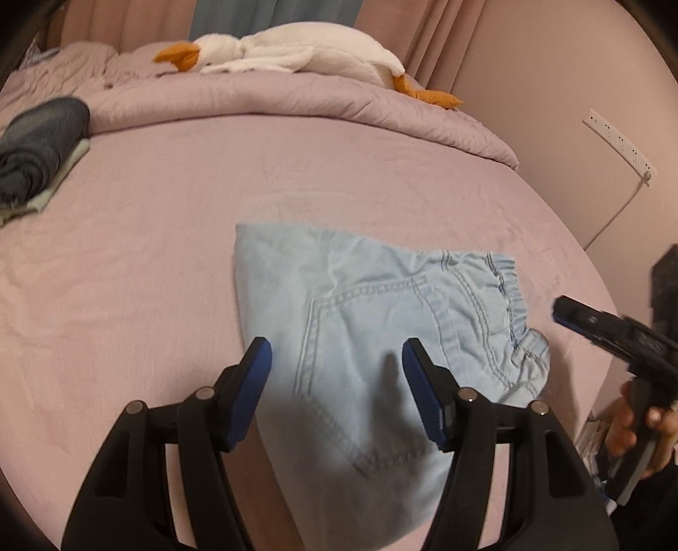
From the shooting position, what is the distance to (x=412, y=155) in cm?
41.8

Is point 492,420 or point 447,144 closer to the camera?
point 492,420

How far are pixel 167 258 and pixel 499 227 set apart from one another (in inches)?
16.51

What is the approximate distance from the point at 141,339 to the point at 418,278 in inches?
7.54

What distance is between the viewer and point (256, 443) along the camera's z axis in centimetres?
11.1

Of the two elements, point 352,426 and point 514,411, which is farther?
point 352,426

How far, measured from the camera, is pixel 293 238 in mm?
164

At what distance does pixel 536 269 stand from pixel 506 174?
0.43 m

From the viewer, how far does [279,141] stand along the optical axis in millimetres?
326

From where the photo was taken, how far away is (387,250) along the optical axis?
0.18 metres

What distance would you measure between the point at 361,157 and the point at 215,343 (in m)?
0.32

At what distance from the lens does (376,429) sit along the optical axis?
0.371 feet

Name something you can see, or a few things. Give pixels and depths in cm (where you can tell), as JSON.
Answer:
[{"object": "pink bed sheet", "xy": [169, 263], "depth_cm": 16.5}, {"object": "plush goose", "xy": [296, 51]}, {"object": "light-blue pants", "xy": [373, 339], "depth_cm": 14.3}]

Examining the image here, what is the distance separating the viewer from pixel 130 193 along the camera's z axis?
194 millimetres

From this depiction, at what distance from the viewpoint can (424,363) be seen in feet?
0.32

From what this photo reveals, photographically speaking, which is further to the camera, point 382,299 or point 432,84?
point 432,84

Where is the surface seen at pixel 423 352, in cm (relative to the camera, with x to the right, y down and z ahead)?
(3.6, 3.4, 10.4)

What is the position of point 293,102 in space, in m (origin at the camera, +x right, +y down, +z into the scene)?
(-0.085, -0.311, 0.390)
